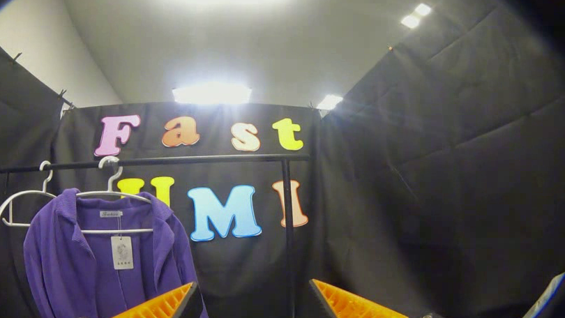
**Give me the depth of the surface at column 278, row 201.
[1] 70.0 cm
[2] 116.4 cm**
2

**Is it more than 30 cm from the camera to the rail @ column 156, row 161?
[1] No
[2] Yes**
2

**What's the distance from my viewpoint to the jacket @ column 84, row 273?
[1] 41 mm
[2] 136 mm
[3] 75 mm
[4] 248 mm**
4

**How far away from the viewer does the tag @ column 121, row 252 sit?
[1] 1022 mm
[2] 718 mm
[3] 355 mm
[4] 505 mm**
3

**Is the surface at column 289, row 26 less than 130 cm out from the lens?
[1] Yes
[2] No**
2

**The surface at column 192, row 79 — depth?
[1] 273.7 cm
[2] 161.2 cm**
1

